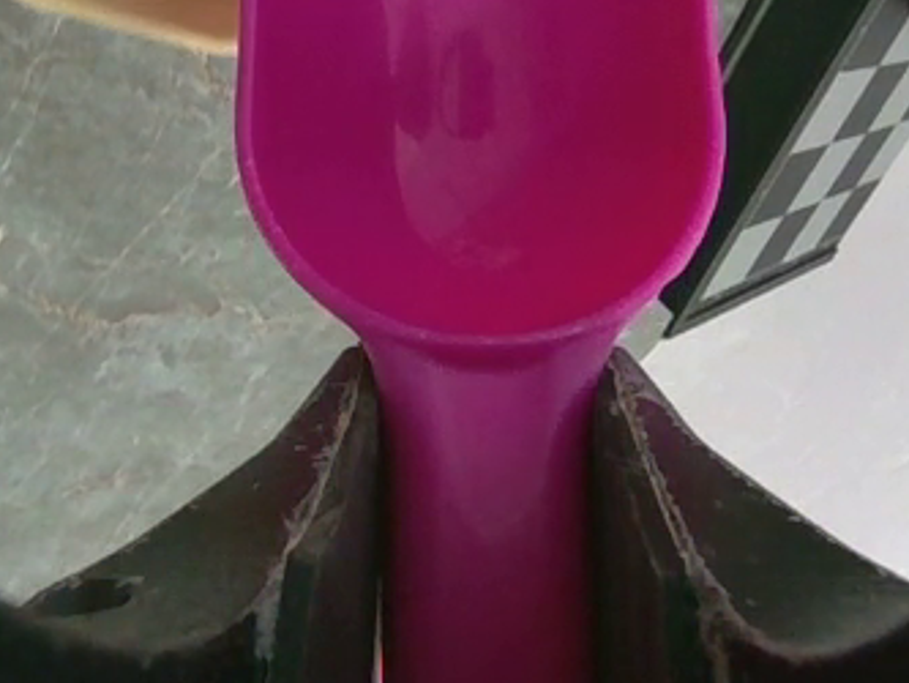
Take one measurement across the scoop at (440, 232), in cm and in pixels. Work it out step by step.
Real span ≈ 5.0 cm
Opposite edges: (266, 232), (700, 232)
Apparent span = 700 - 266 = 434 px
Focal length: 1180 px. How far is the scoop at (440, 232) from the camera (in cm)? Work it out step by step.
Distance = focal length · real span / apparent span = 1180 · 5.0 / 434 = 13.6 cm
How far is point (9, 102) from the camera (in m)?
0.213
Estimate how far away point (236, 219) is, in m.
0.283
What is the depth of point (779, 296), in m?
0.626
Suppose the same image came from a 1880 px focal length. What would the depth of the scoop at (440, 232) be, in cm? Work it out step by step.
Distance = focal length · real span / apparent span = 1880 · 5.0 / 434 = 21.7 cm
